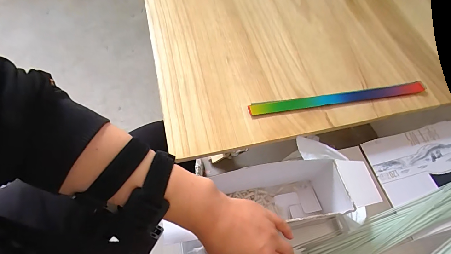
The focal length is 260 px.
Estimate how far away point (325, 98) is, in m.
0.492
